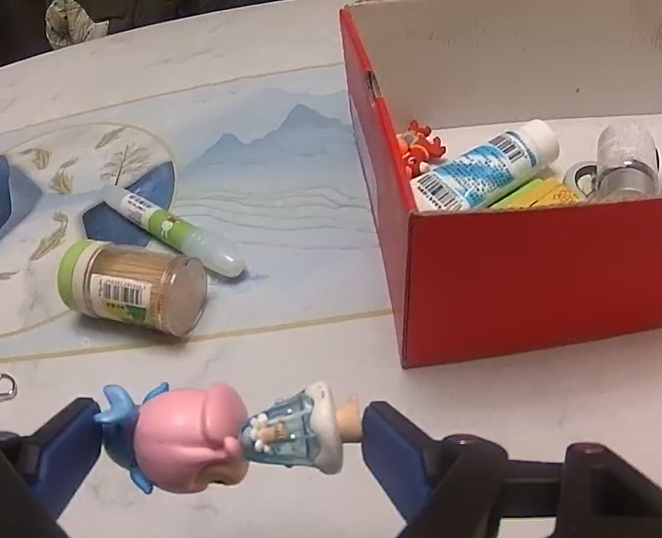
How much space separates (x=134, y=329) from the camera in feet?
1.073

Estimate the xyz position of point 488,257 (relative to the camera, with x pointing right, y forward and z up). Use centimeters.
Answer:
(6.5, 23.4, 0.5)

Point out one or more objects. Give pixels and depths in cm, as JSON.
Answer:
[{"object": "small orange toy", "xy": [420, 142], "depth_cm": 39.8}, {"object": "open red box", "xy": [619, 258], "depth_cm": 23.9}, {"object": "white tube", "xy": [488, 161], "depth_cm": 36.0}, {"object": "tape roll", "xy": [576, 179], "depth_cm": 36.1}]

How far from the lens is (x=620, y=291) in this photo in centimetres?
26.0

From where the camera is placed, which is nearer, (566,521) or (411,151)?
(566,521)

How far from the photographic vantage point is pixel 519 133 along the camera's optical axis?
0.367 m

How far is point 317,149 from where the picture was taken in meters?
0.427

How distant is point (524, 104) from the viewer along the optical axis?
16.43 inches

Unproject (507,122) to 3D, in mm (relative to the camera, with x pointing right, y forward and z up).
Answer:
(140, 428, 113)

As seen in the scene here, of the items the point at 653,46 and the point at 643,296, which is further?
the point at 653,46

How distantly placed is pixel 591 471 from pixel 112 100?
0.541m

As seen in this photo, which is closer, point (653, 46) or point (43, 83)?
point (653, 46)

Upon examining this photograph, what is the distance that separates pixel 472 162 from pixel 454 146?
2.10 inches

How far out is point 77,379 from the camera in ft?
0.998

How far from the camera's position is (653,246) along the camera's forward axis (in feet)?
0.773

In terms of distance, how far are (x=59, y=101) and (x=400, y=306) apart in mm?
448

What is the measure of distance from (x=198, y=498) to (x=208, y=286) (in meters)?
0.135

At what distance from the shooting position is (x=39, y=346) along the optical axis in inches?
12.70
